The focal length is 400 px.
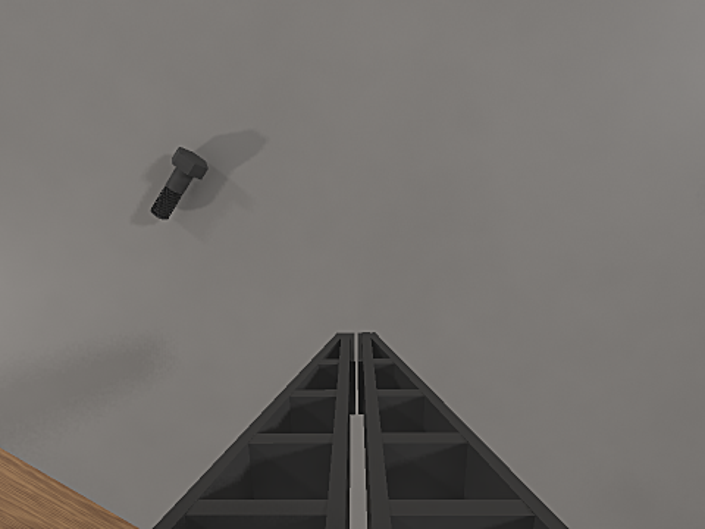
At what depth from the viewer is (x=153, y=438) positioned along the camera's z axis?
0.670 ft

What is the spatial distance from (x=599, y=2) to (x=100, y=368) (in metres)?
0.27

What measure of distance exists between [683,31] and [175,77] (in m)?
0.20

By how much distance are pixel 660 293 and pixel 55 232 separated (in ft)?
0.90

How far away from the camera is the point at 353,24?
0.505 ft

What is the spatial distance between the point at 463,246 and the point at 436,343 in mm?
48

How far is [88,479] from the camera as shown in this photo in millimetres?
212

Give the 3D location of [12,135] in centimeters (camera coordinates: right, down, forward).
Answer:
(-14.5, -5.5, 16.6)

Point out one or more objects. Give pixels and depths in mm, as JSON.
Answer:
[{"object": "bolt", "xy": [178, 181], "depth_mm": 160}]

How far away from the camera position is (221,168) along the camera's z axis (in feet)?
0.55

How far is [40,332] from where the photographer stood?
7.46 inches

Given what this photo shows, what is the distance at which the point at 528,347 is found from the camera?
188mm

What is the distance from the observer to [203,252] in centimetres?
17.8

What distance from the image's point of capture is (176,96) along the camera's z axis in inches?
6.35

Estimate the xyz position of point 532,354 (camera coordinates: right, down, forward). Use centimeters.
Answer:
(8.5, 4.3, 18.9)
